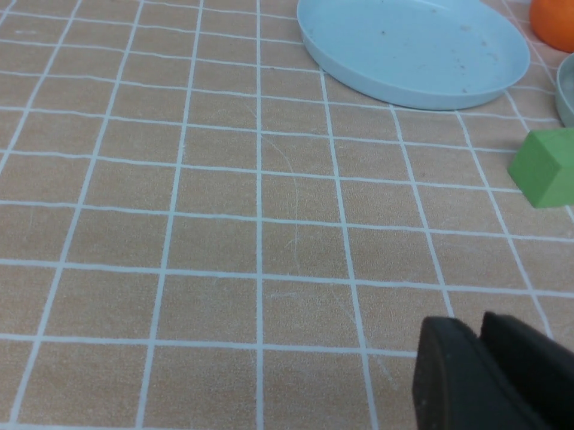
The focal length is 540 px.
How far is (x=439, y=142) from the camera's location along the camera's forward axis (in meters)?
0.369

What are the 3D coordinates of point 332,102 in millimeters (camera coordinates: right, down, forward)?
(32, -79, 382)

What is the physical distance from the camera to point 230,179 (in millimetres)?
312

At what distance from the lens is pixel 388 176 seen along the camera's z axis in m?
0.337

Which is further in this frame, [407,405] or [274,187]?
[274,187]

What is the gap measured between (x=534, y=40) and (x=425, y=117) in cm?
18.5

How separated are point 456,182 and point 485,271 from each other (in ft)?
0.229

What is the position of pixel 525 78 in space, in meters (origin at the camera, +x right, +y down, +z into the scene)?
(0.191, -0.110, 0.446)

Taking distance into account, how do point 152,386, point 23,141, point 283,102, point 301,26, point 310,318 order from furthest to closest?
point 301,26 > point 283,102 > point 23,141 > point 310,318 > point 152,386

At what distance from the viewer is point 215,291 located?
0.256m

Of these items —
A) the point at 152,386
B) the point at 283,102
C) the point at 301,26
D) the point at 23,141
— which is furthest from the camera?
the point at 301,26

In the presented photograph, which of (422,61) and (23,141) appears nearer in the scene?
(23,141)

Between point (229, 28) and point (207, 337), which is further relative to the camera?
point (229, 28)

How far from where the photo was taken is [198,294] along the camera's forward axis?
253mm

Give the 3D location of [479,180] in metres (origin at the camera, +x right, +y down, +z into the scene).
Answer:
(0.121, -0.022, 0.349)

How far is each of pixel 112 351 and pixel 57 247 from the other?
0.213 feet

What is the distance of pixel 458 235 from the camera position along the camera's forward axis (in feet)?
1.021

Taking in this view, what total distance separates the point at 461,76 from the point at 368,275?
0.731ft

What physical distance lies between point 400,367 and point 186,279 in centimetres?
10.8

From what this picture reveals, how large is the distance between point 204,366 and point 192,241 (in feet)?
0.231

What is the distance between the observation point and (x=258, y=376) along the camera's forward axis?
23.0 cm

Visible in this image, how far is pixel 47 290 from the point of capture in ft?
0.789

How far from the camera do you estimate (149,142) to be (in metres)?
0.323
